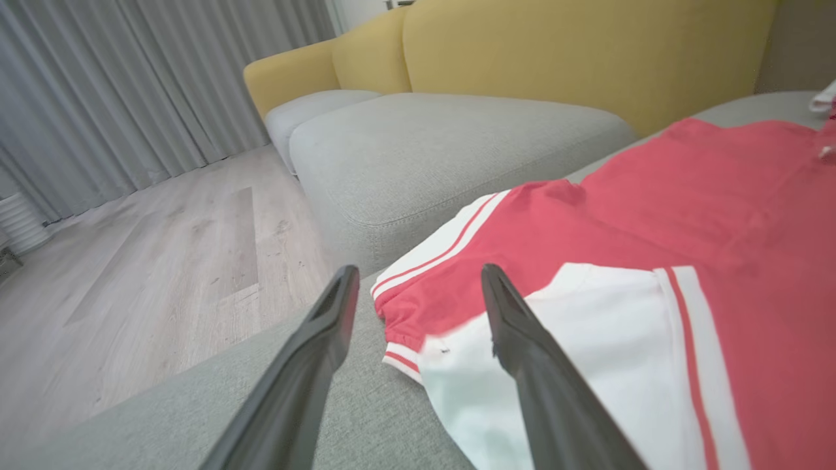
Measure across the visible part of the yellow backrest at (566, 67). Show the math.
True span ≈ 110.7 cm
Edge pixels: (407, 67), (758, 67)
Apparent span = 758 - 407 = 351 px
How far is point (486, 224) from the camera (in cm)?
25.2
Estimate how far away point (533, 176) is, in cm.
48.1
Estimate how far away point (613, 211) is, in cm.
24.6
